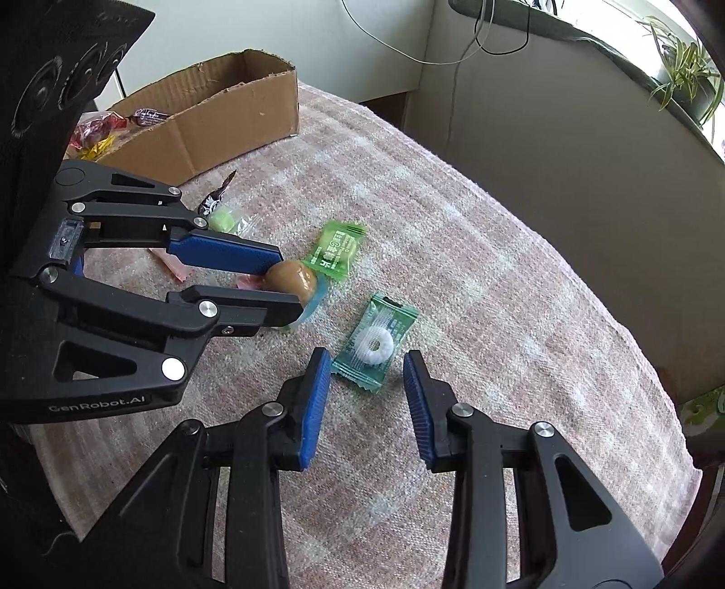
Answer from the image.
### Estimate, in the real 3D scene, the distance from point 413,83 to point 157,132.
643 millimetres

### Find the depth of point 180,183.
177 millimetres

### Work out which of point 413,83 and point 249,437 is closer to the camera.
Point 249,437

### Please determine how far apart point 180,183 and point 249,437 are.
205 millimetres

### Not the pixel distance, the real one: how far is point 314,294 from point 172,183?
156 millimetres

